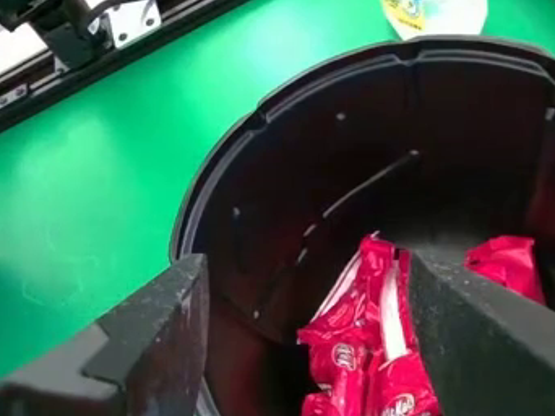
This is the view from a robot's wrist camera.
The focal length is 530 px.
(1) What is the distance that the fingertips are from the black bucket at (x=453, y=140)? Roughly is fine.
Solution: 17 centimetres from the fingertips.
